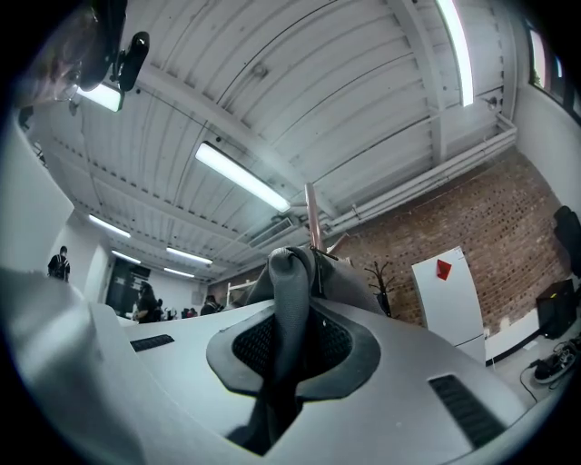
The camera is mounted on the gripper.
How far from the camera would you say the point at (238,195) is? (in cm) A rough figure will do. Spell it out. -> one hundred ninety-four centimetres
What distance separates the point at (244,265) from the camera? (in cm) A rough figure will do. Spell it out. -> four hundred six centimetres
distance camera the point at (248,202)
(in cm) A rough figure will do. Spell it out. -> two hundred six centimetres
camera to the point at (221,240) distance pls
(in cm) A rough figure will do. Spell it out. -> three hundred one centimetres
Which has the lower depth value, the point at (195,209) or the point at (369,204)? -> the point at (369,204)
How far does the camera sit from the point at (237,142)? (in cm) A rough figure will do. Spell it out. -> one hundred twenty-six centimetres
